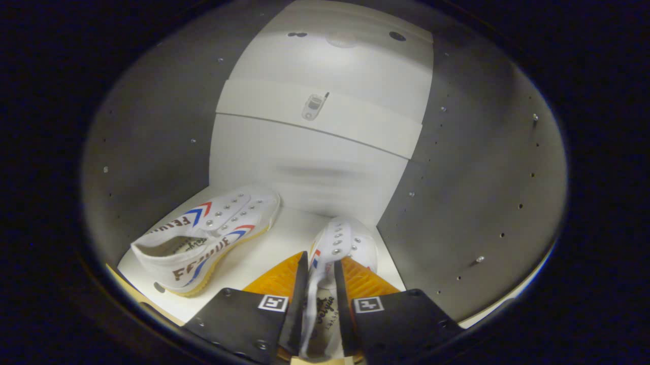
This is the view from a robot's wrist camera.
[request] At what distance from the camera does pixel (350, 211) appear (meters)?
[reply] 0.295 meters
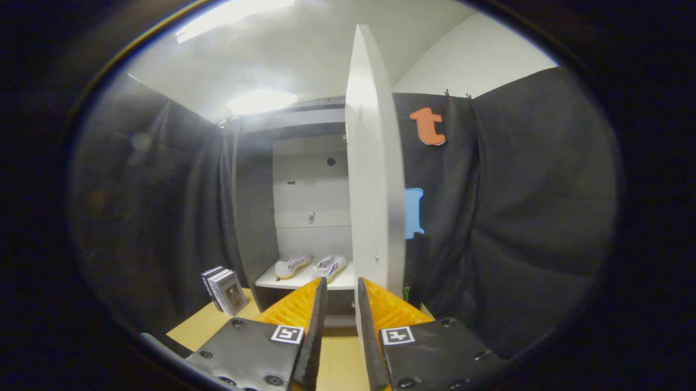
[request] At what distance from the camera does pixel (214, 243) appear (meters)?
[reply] 0.895 meters
